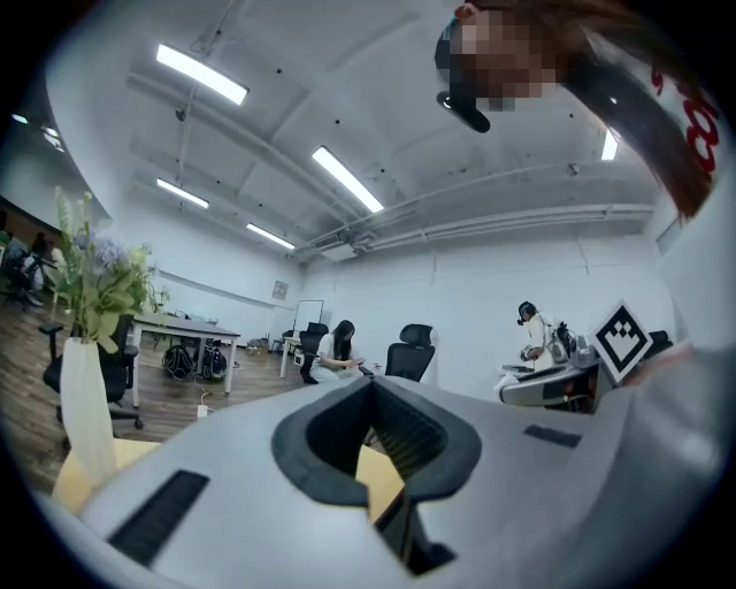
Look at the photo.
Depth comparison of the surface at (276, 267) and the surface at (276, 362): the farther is the surface at (276, 267).
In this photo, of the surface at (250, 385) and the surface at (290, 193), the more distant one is the surface at (290, 193).
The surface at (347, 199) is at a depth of 315 cm.
